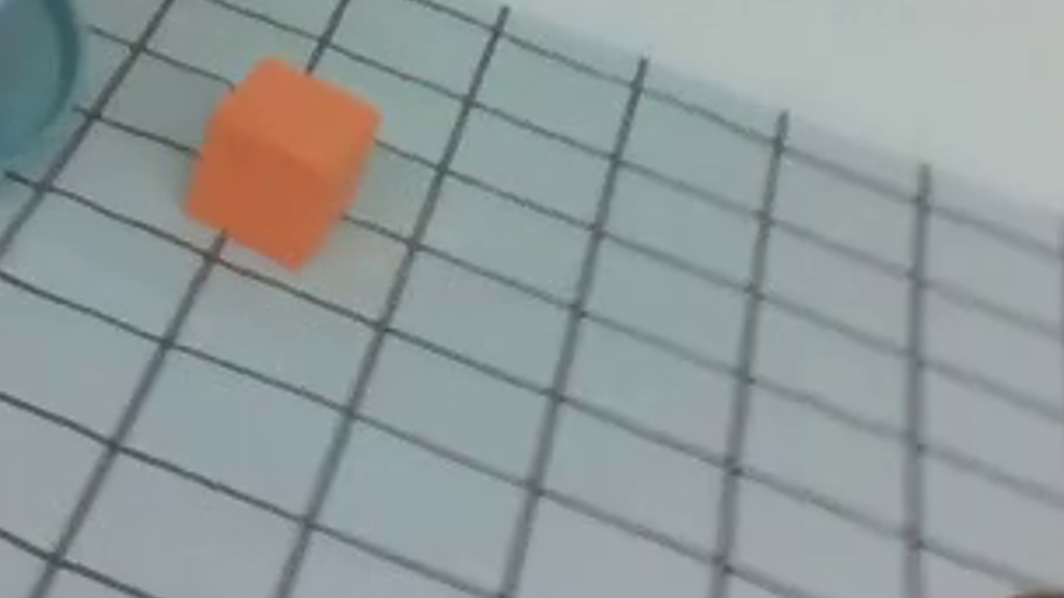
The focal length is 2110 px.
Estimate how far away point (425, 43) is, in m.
0.64
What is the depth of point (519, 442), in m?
0.51
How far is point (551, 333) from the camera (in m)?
0.55
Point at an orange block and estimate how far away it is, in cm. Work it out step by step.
Pixel: (288, 134)
Opposite edges: (239, 242), (318, 83)
Span in pixels = sqrt((318 - 239)**2 + (242 - 83)**2) = 178 px
Physical span ~ 4.6 cm
Distance from the camera = focal length * physical span / span in pixels = 2110 * 4.6 / 178 = 54.5 cm
